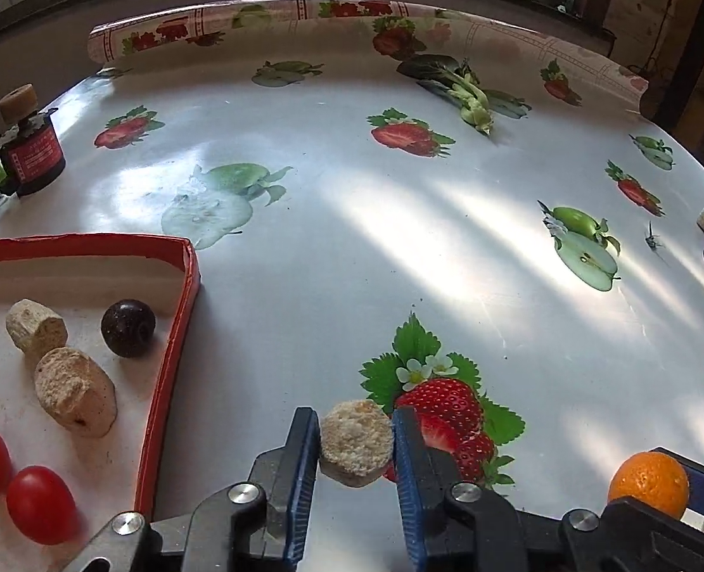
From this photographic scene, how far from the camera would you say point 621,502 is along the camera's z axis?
3.53 inches

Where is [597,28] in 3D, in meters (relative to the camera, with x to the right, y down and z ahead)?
(0.829, -0.905, 0.920)

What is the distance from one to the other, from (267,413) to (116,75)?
0.50 metres

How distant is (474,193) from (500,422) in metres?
0.18

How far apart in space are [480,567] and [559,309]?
0.643 feet

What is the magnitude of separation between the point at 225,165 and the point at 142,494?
0.769 ft

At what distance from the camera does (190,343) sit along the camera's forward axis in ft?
0.58

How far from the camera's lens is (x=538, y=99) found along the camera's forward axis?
463 millimetres

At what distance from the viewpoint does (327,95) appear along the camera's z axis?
372 mm

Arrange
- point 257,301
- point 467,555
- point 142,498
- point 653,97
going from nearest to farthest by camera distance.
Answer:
point 467,555 → point 142,498 → point 257,301 → point 653,97

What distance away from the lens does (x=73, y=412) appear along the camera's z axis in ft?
0.40

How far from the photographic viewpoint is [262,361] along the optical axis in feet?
0.58

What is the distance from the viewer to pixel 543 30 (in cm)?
97.7

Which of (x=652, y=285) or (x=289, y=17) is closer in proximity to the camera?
(x=652, y=285)

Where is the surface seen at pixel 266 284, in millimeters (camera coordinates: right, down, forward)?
(-45, -1, 204)

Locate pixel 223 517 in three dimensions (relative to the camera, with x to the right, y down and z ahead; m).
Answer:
(-0.026, 0.046, 0.066)

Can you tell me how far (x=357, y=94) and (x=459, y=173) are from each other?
16.4cm

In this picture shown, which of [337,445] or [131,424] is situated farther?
[131,424]

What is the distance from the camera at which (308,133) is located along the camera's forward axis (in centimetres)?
31.3

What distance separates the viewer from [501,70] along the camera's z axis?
48.3 centimetres

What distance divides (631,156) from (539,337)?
396 mm

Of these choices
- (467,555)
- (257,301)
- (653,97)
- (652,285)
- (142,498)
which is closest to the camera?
(467,555)
